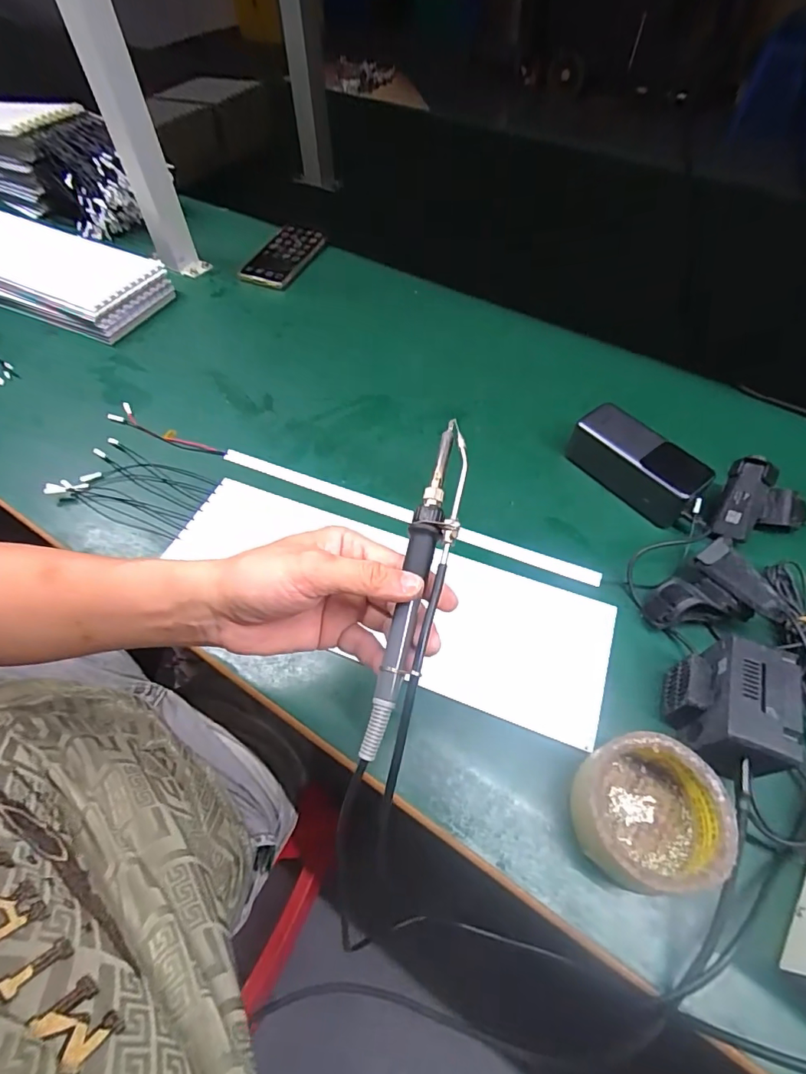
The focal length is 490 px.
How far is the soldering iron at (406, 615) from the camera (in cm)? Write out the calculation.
Edges: (455, 420), (369, 764)
Physical size parallel to the image plane ≈ 21.2 cm
Size in the image = √((455 − 369)² + (764 − 420)²) = 355 px
Distance from the camera = focal length × physical size ÷ size in the image = 490 × 21.2 ÷ 355 = 29.3 cm
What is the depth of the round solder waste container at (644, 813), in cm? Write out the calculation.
Edges: (570, 813), (736, 814)
Physical size parallel to the image plane ≈ 11.1 cm
Size in the image = √((736 − 570)² + (814 − 813)²) = 166 px
Distance from the camera = focal length × physical size ÷ size in the image = 490 × 11.1 ÷ 166 = 32.8 cm
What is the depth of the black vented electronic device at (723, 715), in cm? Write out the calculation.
Edges: (731, 635), (731, 779)
Physical size parallel to the image plane ≈ 10.3 cm
Size in the image = 779 − 635 = 144 px
Distance from the camera = focal length × physical size ÷ size in the image = 490 × 10.3 ÷ 144 = 35.0 cm
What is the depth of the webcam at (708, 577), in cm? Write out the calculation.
Edges: (642, 609), (791, 610)
Physical size parallel to the image plane ≈ 12.6 cm
Size in the image = √((791 − 642)² + (610 − 609)²) = 149 px
Distance from the camera = focal length × physical size ÷ size in the image = 490 × 12.6 ÷ 149 = 41.4 cm
